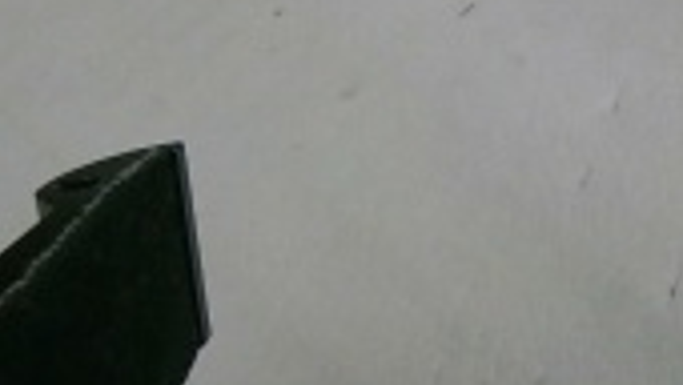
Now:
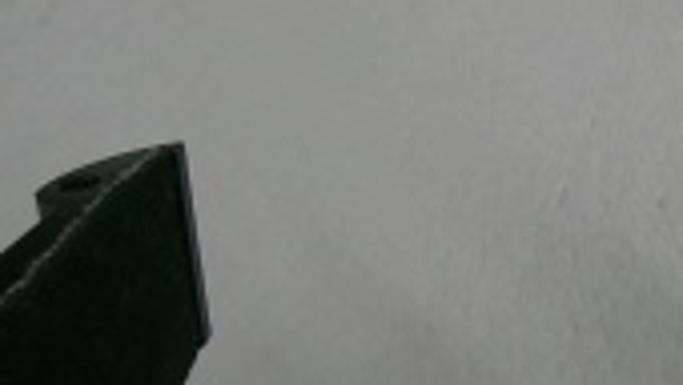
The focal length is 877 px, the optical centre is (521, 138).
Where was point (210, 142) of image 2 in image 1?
hidden
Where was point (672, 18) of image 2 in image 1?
[563, 158]
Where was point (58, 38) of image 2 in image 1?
out of view
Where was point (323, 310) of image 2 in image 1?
out of view
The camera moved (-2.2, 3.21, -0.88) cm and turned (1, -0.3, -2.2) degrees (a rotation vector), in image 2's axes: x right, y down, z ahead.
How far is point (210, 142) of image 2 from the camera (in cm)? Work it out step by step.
Match in image 1: hidden, so can't triangulate
Depth ≈ 17.0 cm
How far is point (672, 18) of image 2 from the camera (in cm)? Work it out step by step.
Match in image 1: (563, 158)
Lens distortion: small
Without the rotation = (563, 158) rotated by (-1, 0.3, 2.2) degrees = (567, 175)
Parallax in y = 175 − 18 = 157 px
Pixels from centre = 175 − 138 = 37 px
Depth = (focal length × move down − pixels from centre × move ahead) / parallax = (877 × 3.21 − 37 × (-0.88)) / 157 = (2815.17 − (-32.56)) / 157 = 2847.73 / 157 = 18.1 cm
